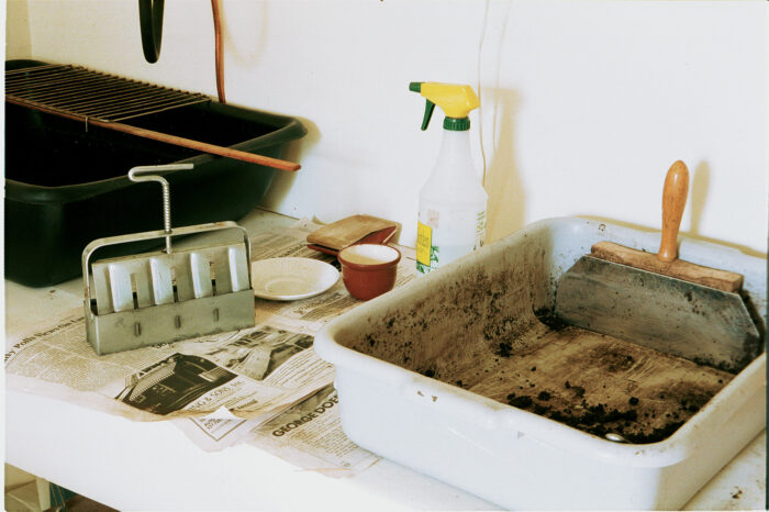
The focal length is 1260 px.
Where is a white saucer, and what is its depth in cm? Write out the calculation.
Pixel: (291, 278)
Endpoints: (252, 279), (338, 276)
Size in pixels = sqrt((338 - 252)**2 + (279 - 276)**2) = 86 px
True size ~ 12.5 cm
Distance = focal length * true size / size in pixels = 1260 * 12.5 / 86 = 183.1 cm
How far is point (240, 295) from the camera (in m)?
1.65
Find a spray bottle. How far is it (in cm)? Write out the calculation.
Pixel: (450, 181)
Endpoints: (446, 263), (450, 85)
Size in pixels = sqrt((450 - 446)**2 + (263 - 85)**2) = 178 px
True size ~ 24.3 cm
Distance = focal length * true size / size in pixels = 1260 * 24.3 / 178 = 172.0 cm
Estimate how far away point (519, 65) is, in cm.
175.8
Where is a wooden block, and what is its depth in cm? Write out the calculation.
Pixel: (668, 267)
Endpoints: (591, 248), (742, 285)
Size in pixels = sqrt((742 - 591)**2 + (285 - 248)**2) = 155 px
True size ~ 20.0 cm
Distance = focal length * true size / size in pixels = 1260 * 20.0 / 155 = 162.6 cm
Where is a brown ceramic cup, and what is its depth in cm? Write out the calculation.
Pixel: (369, 269)
Endpoints: (342, 276), (399, 260)
Size in pixels = sqrt((399 - 342)**2 + (276 - 260)**2) = 59 px
True size ~ 8.2 cm
Distance = focal length * true size / size in pixels = 1260 * 8.2 / 59 = 175.1 cm
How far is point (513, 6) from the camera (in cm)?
173.4
